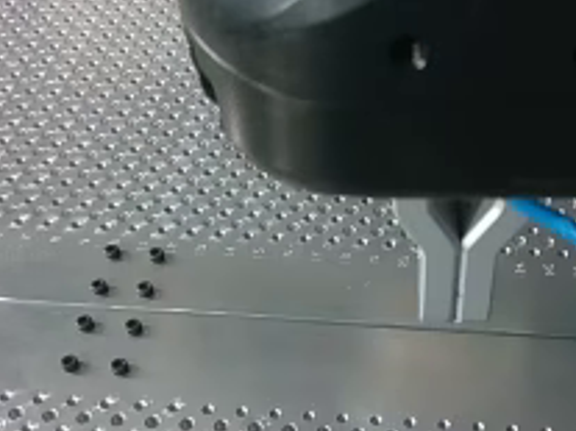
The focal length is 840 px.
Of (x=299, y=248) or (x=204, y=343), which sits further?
(x=299, y=248)

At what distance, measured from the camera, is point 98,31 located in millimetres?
775

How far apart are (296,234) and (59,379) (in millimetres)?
179

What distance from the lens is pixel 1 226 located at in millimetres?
619

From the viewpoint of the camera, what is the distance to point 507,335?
52.1 cm

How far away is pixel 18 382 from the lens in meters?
0.53

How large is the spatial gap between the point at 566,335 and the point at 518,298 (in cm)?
4.0

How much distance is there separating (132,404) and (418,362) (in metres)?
0.17

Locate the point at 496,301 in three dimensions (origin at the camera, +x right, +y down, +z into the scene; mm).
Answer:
(136, 56, 541)

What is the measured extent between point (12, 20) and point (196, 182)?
27.4 centimetres

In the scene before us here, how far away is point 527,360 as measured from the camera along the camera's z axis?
1.663 feet

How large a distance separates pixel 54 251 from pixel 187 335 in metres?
0.12

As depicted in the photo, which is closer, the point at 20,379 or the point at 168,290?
the point at 20,379

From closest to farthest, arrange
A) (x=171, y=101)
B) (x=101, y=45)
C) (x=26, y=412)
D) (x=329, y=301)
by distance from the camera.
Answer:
(x=26, y=412) < (x=329, y=301) < (x=171, y=101) < (x=101, y=45)

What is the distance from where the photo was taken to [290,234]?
1.949 feet

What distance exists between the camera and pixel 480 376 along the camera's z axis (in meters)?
0.50

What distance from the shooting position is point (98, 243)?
0.60 meters

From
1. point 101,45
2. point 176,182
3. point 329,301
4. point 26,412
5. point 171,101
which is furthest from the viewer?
point 101,45

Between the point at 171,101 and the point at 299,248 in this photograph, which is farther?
the point at 171,101

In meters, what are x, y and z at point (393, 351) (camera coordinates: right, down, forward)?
(0.065, 0.085, 0.520)

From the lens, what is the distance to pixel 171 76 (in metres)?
0.73

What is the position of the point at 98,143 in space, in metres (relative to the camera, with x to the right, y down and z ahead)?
(-0.143, -0.055, 0.674)

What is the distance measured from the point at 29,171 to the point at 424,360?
33.1 cm
